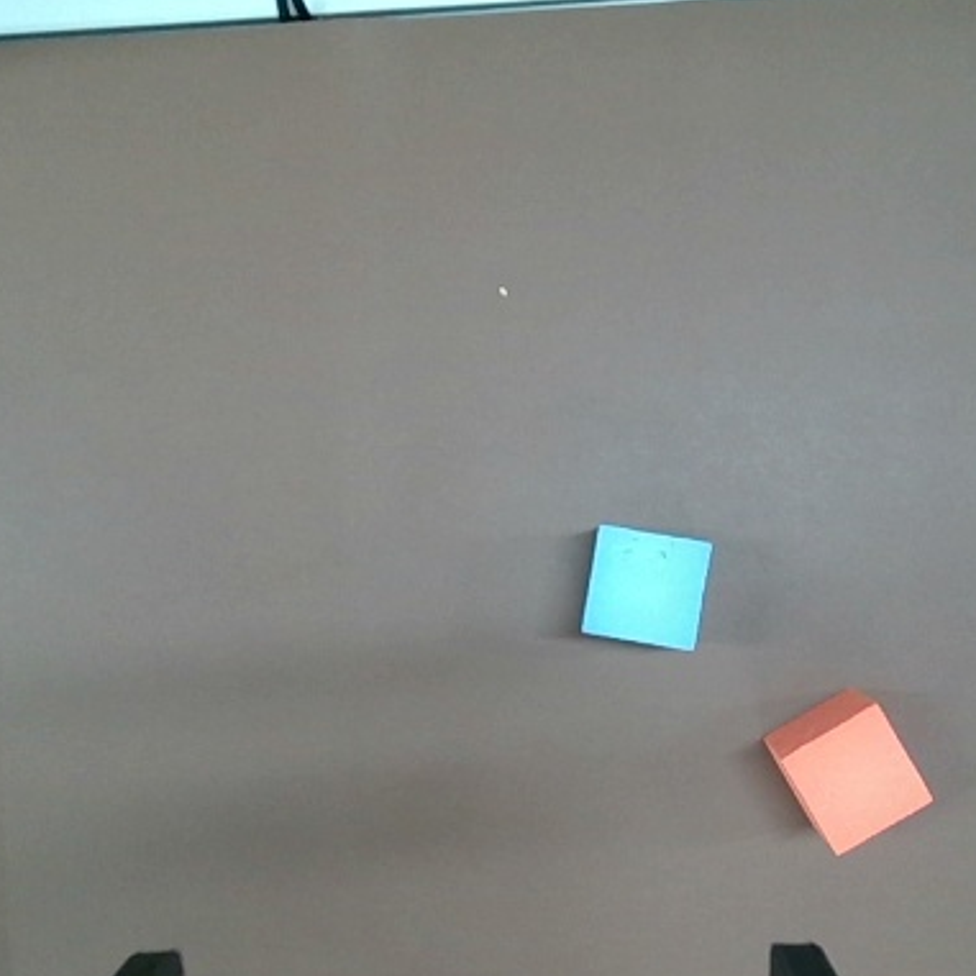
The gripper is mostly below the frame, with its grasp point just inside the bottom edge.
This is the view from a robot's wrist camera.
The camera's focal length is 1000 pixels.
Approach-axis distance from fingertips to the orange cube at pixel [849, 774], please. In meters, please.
0.360 meters
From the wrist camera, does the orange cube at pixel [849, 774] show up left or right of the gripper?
Right
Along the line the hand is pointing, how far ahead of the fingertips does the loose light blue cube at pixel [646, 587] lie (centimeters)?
37.2 centimeters
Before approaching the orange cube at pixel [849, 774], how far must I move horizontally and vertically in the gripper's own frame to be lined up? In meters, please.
Right 0.178 meters / down 0.075 meters
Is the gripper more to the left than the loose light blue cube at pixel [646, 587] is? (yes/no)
Yes
